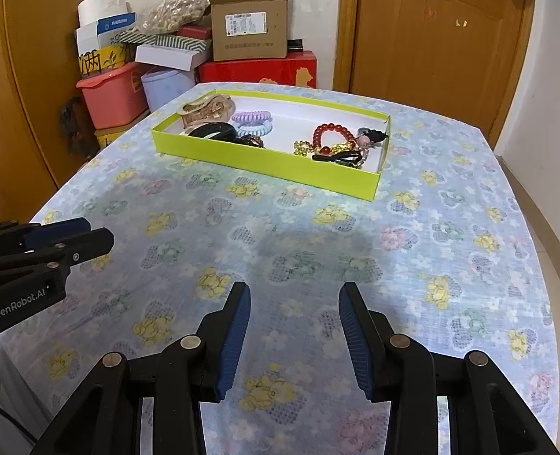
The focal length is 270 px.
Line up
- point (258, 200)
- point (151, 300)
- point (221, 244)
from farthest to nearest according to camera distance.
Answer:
point (258, 200), point (221, 244), point (151, 300)

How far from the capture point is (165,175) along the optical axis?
0.287m

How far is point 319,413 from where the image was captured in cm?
13.0

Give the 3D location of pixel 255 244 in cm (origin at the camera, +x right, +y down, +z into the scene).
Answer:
(-2.0, 1.3, 21.8)

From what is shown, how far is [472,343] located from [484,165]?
28.2cm

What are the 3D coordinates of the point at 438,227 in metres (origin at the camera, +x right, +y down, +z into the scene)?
(0.149, 0.001, 0.226)

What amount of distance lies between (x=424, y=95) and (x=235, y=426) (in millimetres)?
1217

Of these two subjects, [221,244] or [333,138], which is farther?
[333,138]

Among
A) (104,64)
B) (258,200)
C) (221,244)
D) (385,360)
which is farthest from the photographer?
(104,64)

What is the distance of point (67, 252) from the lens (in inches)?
4.78

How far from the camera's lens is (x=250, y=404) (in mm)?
135

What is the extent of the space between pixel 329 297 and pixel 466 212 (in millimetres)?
185

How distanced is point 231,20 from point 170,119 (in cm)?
60.6

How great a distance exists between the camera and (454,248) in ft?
0.684

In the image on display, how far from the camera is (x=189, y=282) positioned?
0.633 ft

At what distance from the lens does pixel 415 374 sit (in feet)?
0.195

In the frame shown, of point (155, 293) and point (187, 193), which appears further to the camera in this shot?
point (187, 193)

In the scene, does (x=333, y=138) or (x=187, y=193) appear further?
(x=333, y=138)

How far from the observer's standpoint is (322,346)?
160 mm

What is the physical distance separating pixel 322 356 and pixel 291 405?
1.50 inches

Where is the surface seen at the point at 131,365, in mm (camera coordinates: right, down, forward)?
(-48, 44, 69)

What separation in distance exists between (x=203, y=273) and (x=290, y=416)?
0.394ft

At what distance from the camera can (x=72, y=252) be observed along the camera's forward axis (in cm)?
12.8
